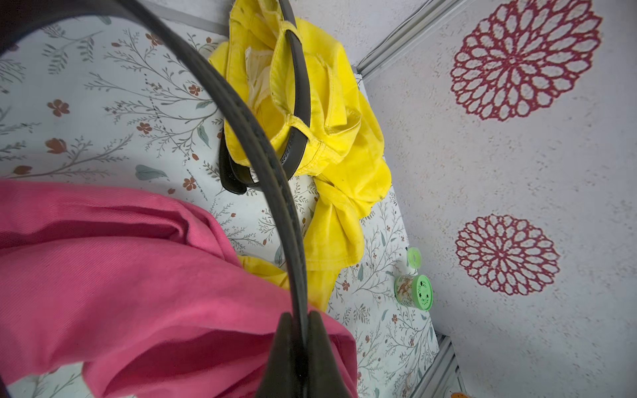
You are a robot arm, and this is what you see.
**camera to the surface at (380,144) distance pls
Use cm. Number only.**
39.8

**What's the depth to the surface at (525,143)? Use cm. Number only.**
42.9

**From the camera, how far is the surface at (300,238)? Use cm. Number only.**
7.1

**Estimate depth: the surface at (488,358). Use cm. Number only.**
54.8

**How much distance lies between the surface at (525,143) and the surface at (488,358), point to point? Use cm. Number only.**
48.3

**Estimate the distance from the camera to the surface at (485,290). Use cm. Number only.**
52.7

**Find the depth of the surface at (162,151). Use cm. Number only.**
27.8

**Measure how far the surface at (188,149) and the surface at (485,290) are from each other. Use cm. Number only.**
68.3

